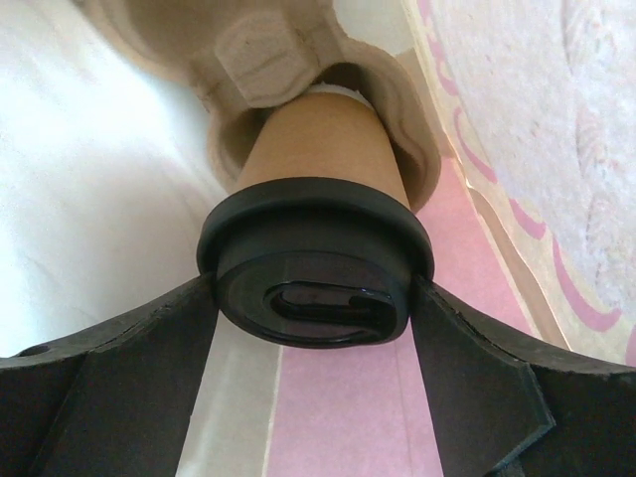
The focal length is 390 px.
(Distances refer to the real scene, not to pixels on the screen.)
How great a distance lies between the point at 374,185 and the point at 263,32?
87 millimetres

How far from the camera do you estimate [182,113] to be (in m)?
0.22

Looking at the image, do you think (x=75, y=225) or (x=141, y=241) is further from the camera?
(x=141, y=241)

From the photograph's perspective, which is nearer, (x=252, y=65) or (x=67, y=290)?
(x=252, y=65)

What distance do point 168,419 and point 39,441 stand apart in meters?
0.05

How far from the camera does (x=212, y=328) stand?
0.14m

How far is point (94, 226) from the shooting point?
211 mm

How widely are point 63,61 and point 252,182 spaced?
0.12 metres

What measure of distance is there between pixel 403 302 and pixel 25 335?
0.21 meters

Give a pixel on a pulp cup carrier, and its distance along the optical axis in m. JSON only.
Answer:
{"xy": [261, 52], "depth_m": 0.169}

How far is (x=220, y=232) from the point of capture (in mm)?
128

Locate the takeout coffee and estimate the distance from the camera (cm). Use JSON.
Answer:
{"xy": [323, 139], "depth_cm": 14.7}

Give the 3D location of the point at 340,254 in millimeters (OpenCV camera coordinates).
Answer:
(4, 5, 114)

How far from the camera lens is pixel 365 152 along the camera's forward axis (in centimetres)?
14.8

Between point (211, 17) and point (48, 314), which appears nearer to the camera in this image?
point (211, 17)

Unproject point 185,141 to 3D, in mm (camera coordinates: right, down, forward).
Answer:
(-80, -54, 221)

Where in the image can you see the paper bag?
[342, 407]

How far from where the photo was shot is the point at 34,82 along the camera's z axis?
17.8 cm

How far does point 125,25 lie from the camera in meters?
0.17

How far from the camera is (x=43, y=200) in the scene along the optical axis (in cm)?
19.5
